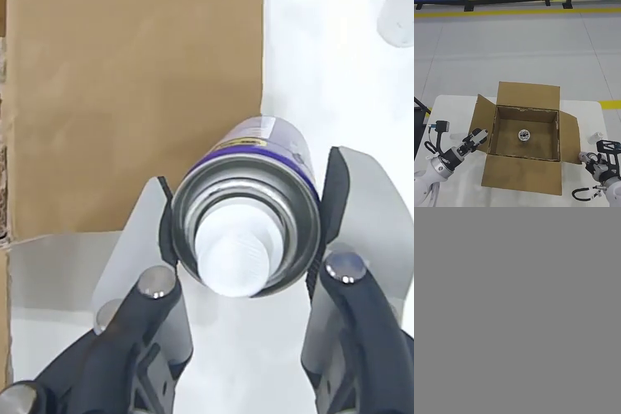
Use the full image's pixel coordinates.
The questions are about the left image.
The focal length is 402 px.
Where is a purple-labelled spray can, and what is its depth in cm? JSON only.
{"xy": [259, 160], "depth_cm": 10.1}
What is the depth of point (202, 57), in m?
0.21
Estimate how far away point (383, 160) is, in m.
0.30
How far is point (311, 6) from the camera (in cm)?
30.8
